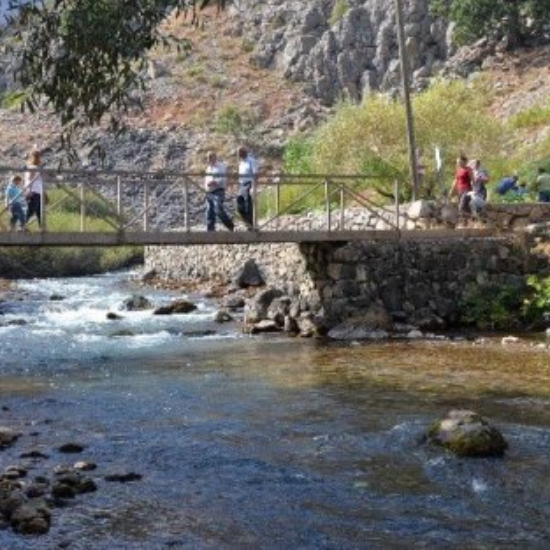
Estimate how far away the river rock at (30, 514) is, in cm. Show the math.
Endpoints: (10, 517), (51, 517)
True span ≈ 29.9 cm
Span in the image = 51 − 10 = 41 px
Focal length ≈ 980 px
Distance from the camera = focal length × true span / span in the image = 980 × 29.9 / 41 = 714.7 cm
